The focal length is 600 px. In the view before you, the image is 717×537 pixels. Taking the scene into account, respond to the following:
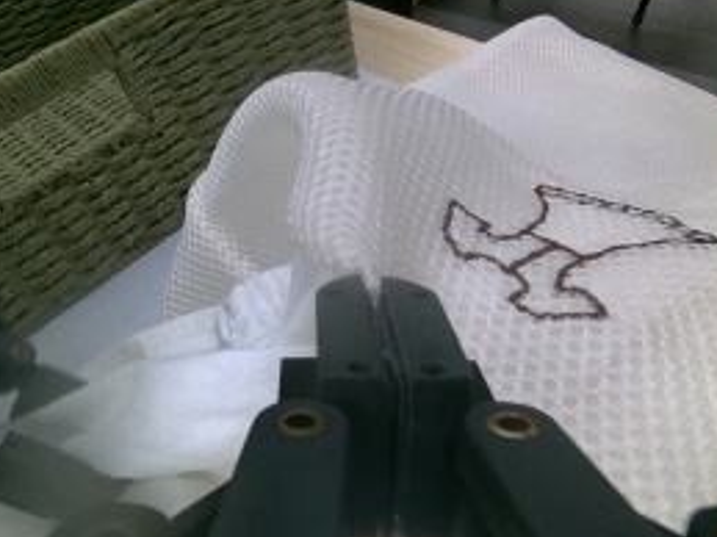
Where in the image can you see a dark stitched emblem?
(566,244)

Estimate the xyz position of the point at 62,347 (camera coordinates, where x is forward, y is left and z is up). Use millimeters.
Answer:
(300, 153, -41)

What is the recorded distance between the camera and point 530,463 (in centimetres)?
6.4

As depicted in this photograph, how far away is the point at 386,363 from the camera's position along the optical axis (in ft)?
0.281

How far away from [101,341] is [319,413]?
0.263 meters

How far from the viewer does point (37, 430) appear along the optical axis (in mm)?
183

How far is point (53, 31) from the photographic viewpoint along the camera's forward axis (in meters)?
0.485

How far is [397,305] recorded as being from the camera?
9.9cm

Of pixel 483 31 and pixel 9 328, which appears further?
pixel 483 31

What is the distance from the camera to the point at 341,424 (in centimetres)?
7.0

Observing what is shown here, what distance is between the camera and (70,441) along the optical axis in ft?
0.595

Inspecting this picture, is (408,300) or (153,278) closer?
(408,300)

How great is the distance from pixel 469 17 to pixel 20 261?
69.37 inches

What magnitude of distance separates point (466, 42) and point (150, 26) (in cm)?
27.6

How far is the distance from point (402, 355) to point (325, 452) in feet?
0.078

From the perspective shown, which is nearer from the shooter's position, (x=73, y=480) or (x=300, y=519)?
(x=300, y=519)

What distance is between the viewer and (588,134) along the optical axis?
346 mm

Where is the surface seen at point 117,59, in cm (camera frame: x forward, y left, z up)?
(28.2, 11.5, 9.9)
